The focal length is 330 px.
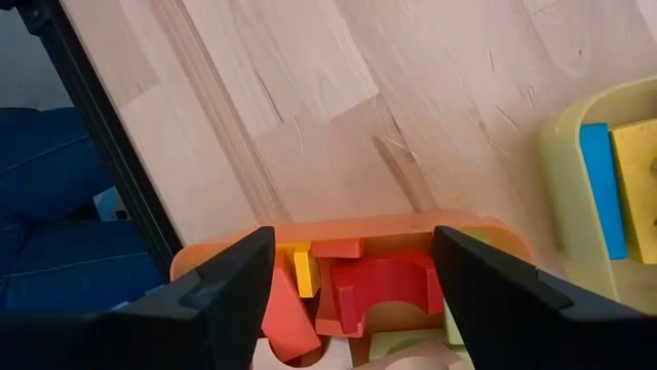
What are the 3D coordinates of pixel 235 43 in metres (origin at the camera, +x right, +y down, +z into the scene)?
(-0.064, -0.097, 0.233)

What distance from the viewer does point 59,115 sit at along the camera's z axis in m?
0.584

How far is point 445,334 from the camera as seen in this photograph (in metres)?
0.207

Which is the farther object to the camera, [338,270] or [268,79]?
[268,79]

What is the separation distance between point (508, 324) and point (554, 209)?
0.538 feet

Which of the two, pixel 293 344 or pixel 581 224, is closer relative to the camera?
pixel 581 224

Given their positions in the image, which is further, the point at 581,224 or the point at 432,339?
the point at 432,339

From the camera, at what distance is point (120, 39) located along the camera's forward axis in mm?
254

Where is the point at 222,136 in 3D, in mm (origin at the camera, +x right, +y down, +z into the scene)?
(-77, -34, 245)

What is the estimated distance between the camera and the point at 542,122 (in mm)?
196

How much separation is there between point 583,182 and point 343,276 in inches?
4.85

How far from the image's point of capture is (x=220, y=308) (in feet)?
0.196

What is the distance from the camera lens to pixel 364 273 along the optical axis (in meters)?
0.192

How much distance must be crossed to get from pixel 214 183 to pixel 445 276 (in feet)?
0.649

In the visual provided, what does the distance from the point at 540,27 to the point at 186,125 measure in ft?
0.790

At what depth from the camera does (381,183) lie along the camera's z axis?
0.222 metres

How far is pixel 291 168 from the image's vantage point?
23.5 cm

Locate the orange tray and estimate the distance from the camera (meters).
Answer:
(339, 235), 0.187 meters
